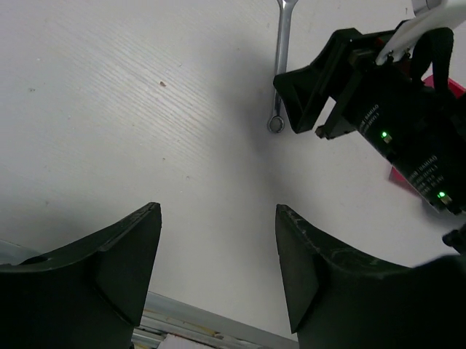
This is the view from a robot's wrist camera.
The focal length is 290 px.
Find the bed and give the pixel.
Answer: no bed in view
